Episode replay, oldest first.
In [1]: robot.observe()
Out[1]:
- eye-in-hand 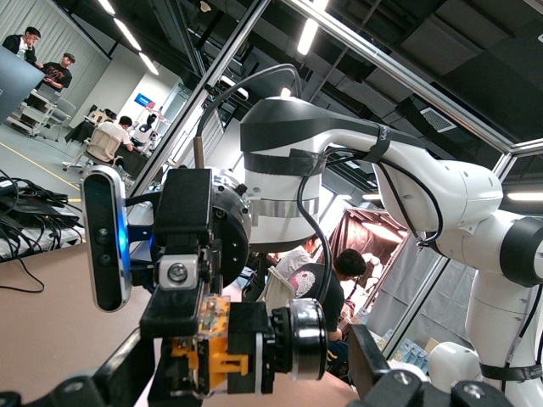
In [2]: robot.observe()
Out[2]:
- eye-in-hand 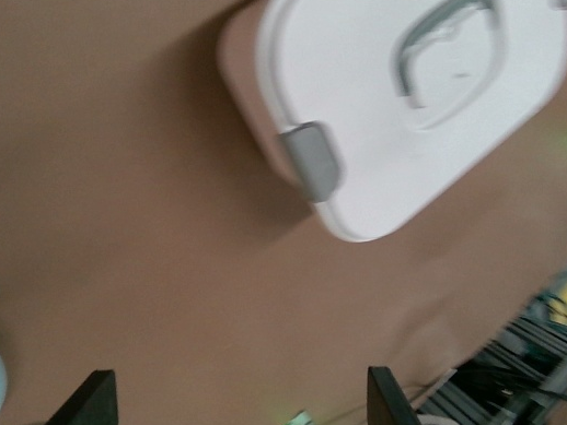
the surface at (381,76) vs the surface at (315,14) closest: the surface at (315,14)
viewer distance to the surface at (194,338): 51.9 cm
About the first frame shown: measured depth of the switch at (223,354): 14.4 cm
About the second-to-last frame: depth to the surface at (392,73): 125.6 cm
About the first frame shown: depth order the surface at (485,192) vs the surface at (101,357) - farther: the surface at (101,357)
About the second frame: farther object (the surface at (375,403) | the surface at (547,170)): the surface at (547,170)
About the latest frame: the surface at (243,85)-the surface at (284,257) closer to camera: the surface at (243,85)
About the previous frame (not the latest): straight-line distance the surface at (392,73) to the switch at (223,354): 134.1 cm
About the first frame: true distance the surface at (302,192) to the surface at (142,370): 27.9 cm
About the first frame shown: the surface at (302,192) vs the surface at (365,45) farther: the surface at (365,45)
